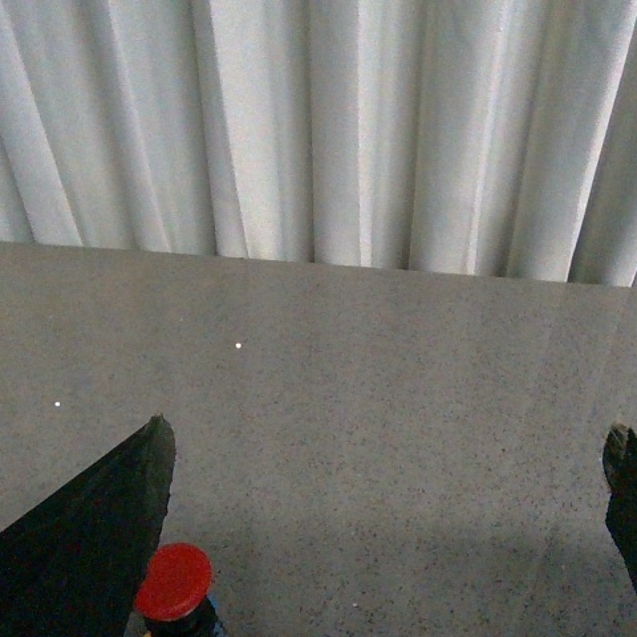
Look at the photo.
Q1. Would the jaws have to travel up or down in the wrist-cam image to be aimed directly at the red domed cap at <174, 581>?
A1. Nudge it down.

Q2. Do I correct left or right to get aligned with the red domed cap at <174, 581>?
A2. I'd say left.

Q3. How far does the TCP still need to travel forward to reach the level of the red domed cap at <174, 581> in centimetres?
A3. Around 6.7 centimetres to go.

